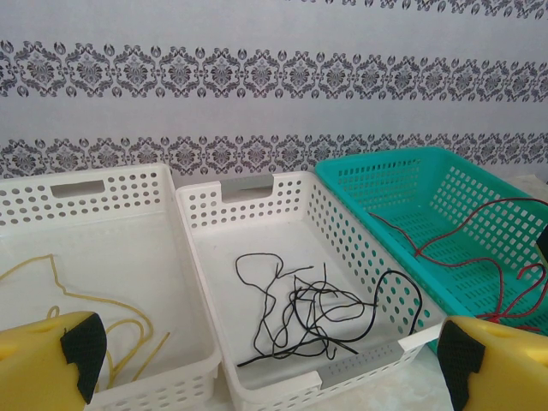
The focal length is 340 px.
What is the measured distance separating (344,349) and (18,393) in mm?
346

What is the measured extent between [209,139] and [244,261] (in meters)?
0.213

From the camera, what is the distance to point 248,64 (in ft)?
1.618

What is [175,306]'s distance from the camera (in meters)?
0.393

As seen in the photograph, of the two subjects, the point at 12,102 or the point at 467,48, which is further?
the point at 467,48

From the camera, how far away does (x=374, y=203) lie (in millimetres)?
565

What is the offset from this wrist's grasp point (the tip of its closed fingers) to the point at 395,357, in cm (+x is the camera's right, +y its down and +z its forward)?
(10.6, 9.1, 18.7)

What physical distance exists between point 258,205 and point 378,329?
0.773 feet

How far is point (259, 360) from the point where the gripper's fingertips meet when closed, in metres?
0.280

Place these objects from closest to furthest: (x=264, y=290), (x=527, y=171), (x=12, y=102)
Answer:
(x=264, y=290)
(x=12, y=102)
(x=527, y=171)

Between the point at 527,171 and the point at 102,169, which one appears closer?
the point at 102,169

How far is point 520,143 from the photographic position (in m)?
0.685

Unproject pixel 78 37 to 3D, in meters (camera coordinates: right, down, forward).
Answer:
(-0.245, -0.221, 0.430)

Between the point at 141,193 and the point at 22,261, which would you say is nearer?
the point at 22,261

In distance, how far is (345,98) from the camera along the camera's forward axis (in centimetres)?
55.5

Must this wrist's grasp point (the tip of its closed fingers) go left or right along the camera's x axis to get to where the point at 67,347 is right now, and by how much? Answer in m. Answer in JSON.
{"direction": "left", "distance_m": 0.049}

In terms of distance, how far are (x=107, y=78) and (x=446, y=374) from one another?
0.515 meters

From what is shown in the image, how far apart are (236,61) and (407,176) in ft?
1.100

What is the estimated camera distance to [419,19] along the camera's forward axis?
504 millimetres

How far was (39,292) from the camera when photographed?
394 millimetres

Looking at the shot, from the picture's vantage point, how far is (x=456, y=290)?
445 millimetres

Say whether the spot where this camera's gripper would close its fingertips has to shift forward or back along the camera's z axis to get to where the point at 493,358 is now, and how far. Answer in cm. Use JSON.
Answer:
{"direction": "back", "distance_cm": 2.1}

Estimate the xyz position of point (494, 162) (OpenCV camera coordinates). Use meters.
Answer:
(0.476, -0.097, 0.701)

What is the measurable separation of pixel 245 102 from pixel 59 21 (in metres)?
0.259

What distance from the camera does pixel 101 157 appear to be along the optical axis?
52.6cm

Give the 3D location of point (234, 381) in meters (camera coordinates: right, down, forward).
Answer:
(-0.025, 0.128, 0.247)

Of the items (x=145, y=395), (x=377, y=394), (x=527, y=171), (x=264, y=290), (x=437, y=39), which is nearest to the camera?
(x=145, y=395)
